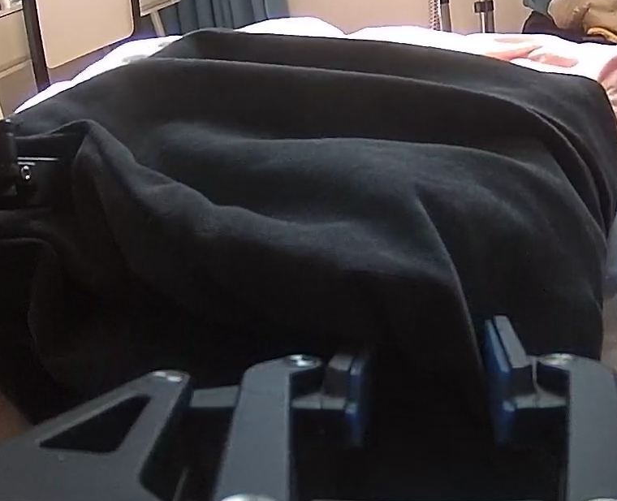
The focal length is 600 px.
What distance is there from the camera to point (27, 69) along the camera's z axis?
137.2 cm

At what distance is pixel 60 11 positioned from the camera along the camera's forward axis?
129.8 centimetres

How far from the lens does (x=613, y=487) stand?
0.190ft

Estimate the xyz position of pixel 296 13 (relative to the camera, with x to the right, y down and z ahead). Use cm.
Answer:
(-5.7, -76.1, 186.7)

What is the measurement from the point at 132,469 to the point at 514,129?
0.182 meters

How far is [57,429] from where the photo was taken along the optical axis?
0.251ft

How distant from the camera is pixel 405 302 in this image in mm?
123

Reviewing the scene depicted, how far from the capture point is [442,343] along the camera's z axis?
0.121 m

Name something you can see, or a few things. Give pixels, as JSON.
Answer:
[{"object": "black garment", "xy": [320, 175]}]

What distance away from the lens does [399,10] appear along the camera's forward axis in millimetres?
1726

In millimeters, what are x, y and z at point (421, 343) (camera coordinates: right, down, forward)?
(23, 19, 123)

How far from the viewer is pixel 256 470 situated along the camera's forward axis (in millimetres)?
69
